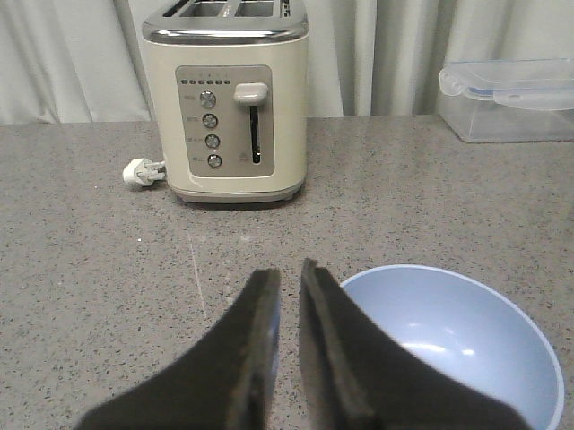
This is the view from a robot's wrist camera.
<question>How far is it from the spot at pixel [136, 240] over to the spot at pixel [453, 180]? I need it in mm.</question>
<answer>about 353 mm</answer>
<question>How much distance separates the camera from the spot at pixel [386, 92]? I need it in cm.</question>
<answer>about 68.1 cm</answer>
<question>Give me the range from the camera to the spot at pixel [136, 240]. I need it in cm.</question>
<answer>about 42.2 cm</answer>
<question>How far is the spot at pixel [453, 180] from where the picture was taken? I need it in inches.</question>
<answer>about 20.1 in</answer>
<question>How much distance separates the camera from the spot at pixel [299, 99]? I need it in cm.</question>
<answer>about 40.8 cm</answer>
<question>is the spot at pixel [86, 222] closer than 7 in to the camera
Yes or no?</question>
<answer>no</answer>
